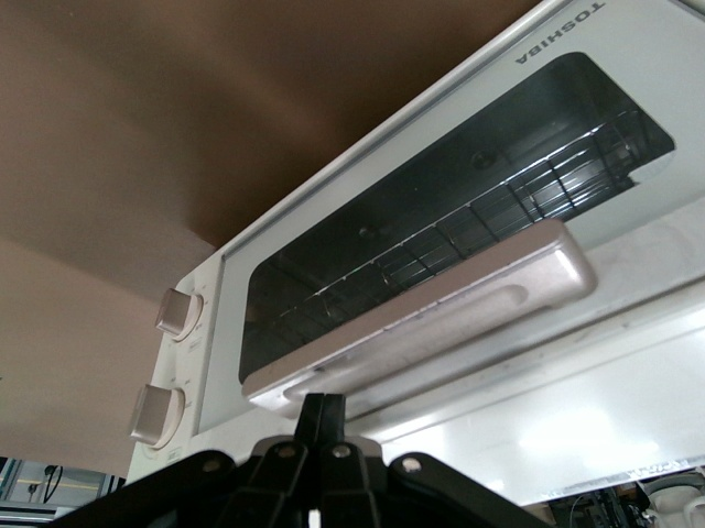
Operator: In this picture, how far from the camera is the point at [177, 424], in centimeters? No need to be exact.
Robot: 25 centimeters.
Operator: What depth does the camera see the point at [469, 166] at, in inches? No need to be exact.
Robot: 9 inches.
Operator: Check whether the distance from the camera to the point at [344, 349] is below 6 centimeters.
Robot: No.
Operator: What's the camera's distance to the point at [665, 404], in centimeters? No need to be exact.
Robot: 16 centimeters.
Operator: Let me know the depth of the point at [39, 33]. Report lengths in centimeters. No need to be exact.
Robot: 23 centimeters.
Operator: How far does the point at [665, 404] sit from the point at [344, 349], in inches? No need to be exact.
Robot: 5 inches.
